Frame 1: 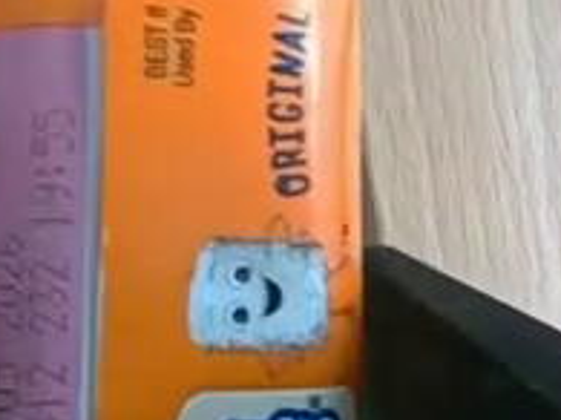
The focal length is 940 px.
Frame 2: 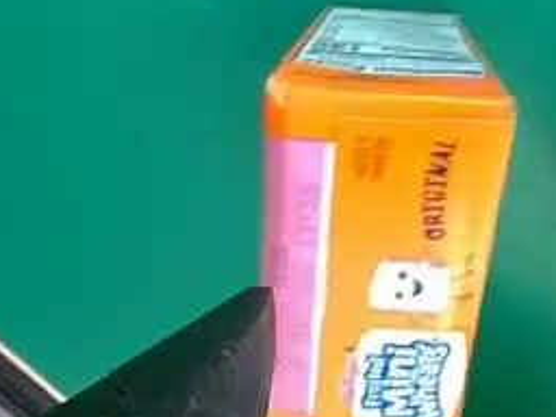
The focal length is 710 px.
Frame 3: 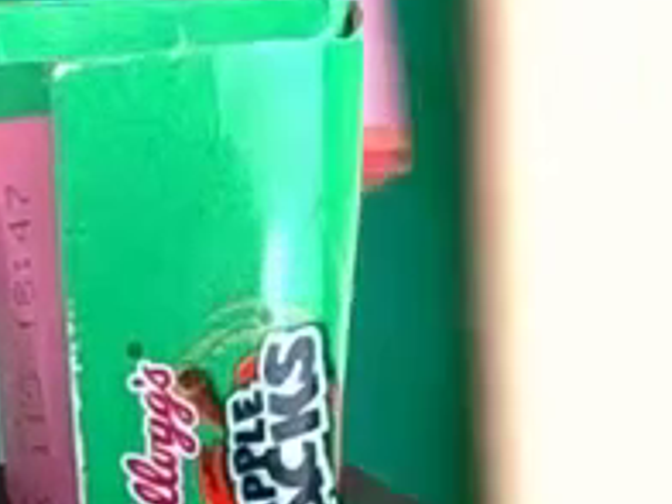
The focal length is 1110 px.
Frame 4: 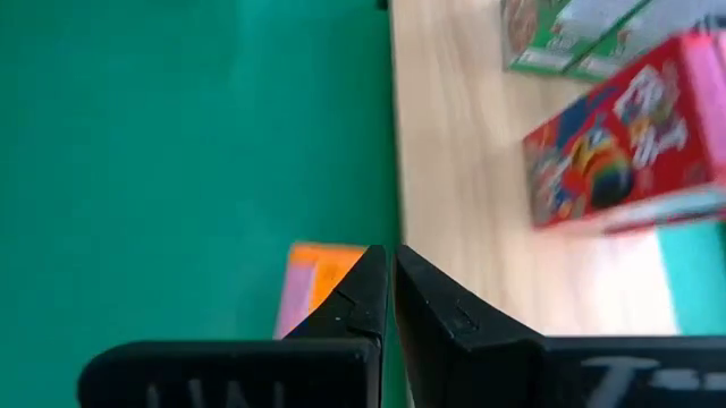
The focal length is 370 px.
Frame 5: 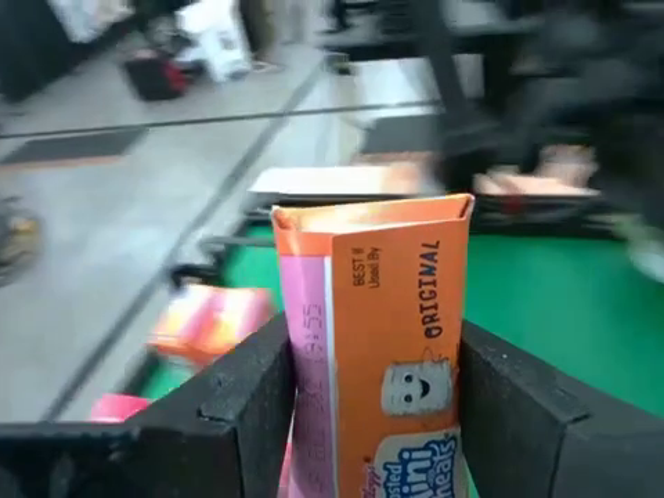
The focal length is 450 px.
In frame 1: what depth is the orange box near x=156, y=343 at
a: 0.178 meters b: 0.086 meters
b

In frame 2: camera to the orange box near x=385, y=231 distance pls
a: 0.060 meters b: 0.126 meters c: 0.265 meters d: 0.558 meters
b

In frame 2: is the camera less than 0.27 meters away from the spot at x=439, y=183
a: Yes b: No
a

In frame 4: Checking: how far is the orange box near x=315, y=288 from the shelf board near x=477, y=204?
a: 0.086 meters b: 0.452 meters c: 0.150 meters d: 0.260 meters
c

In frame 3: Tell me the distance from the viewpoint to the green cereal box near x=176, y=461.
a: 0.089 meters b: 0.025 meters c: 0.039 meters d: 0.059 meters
a

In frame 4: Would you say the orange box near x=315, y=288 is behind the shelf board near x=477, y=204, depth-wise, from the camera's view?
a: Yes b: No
b

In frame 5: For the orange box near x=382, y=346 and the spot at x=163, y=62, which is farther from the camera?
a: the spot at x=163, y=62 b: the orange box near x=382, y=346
a

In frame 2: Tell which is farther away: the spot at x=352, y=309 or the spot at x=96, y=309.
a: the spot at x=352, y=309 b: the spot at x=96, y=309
b

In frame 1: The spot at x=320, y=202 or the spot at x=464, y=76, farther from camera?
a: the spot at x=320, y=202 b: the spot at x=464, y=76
b

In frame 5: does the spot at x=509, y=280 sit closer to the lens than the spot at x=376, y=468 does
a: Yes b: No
b

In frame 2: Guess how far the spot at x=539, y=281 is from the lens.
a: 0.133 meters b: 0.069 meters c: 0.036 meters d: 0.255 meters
d

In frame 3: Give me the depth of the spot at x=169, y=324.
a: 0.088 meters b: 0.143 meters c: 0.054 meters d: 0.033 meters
a

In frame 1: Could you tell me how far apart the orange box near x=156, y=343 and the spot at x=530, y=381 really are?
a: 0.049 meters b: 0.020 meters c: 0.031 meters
c

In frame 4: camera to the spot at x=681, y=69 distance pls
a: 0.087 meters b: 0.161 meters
b

